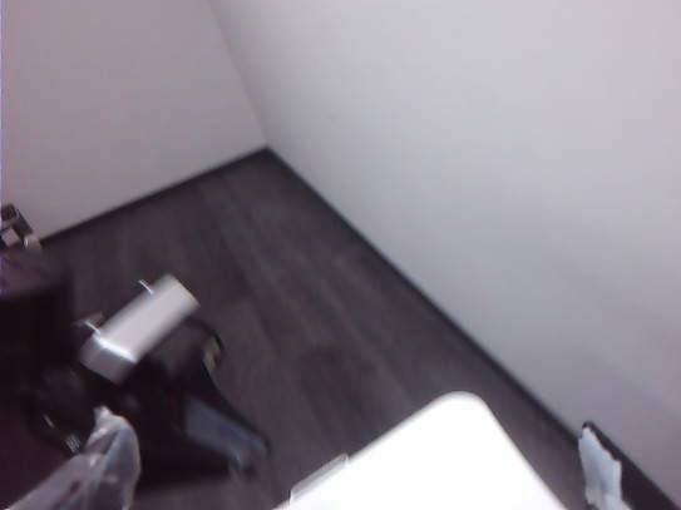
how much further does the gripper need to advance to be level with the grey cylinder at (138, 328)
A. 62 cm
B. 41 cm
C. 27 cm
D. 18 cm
D
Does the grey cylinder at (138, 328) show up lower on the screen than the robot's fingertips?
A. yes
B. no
B
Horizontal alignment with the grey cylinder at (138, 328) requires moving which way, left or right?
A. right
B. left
B
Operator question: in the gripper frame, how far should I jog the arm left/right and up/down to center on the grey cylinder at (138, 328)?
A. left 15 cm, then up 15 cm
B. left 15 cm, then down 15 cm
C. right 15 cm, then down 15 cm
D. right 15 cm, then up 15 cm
B
